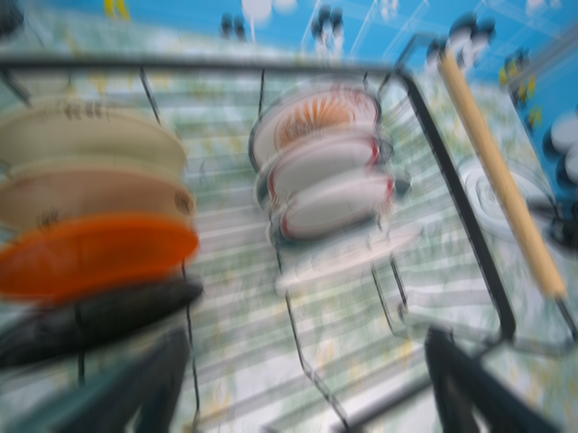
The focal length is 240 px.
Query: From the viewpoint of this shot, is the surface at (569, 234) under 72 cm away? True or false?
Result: true
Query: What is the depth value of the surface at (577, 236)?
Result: 35.5 cm
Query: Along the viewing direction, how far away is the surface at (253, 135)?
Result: 27.3 cm
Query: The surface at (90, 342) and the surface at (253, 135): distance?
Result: 25.3 cm
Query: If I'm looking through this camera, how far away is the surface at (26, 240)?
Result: 17.4 cm
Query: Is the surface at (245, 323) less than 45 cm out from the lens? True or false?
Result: true
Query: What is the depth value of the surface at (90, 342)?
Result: 25.9 cm
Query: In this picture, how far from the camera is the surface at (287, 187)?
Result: 30.7 cm
